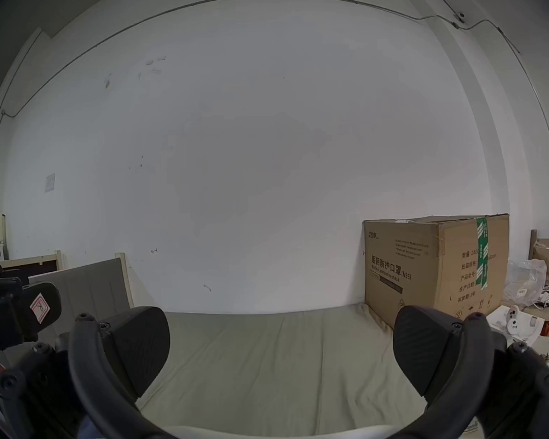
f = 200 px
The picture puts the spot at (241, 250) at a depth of 107 cm.
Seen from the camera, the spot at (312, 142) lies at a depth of 106 cm.
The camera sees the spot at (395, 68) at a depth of 101 cm.
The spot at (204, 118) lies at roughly 107 cm from the camera.
